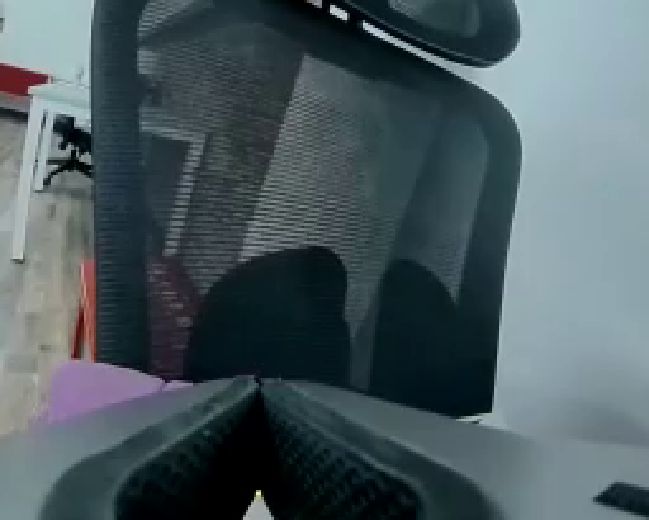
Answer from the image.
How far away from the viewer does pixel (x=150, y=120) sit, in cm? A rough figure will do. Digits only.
24
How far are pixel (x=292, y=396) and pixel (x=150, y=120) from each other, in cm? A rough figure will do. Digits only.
23
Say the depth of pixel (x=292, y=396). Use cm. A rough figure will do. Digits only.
10
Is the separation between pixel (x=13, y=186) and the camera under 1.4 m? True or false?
False.
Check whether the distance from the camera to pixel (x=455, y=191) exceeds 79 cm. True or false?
False.
